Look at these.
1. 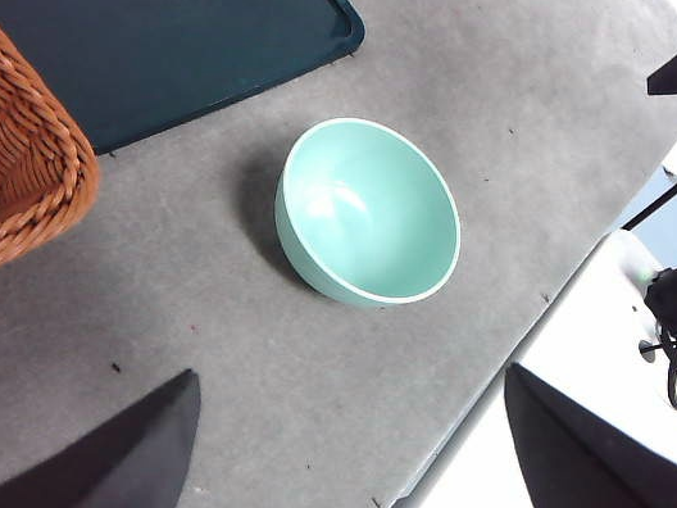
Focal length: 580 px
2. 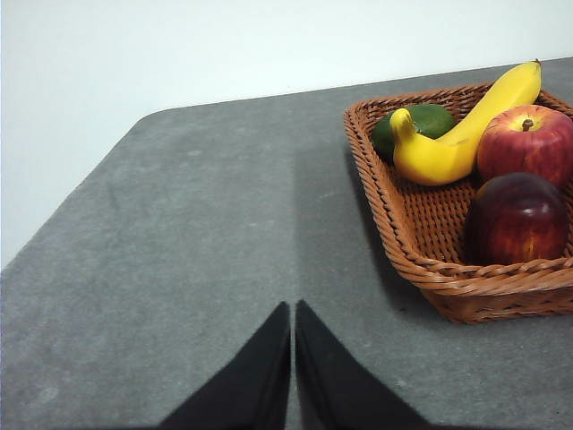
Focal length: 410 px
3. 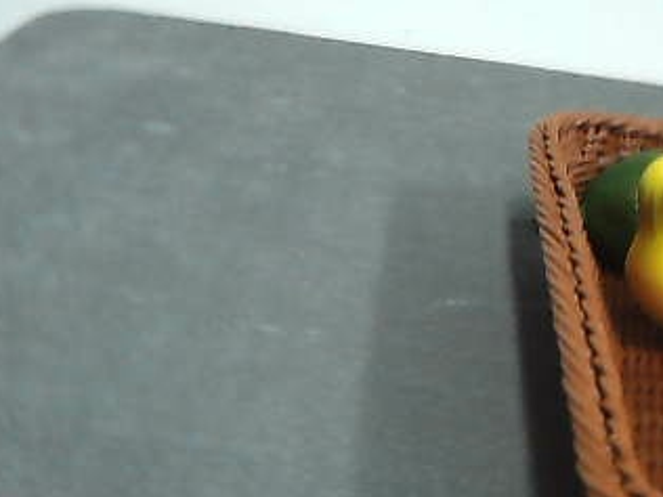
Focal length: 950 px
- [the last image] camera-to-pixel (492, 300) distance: 40.9 centimetres.
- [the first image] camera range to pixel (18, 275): 28.9 centimetres.
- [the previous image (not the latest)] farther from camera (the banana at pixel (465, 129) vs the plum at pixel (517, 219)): The banana.
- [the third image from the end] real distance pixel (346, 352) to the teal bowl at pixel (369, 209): 10.1 centimetres.
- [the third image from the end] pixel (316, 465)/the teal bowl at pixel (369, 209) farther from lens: The teal bowl at pixel (369, 209).
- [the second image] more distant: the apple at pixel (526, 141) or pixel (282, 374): The apple at pixel (526, 141).
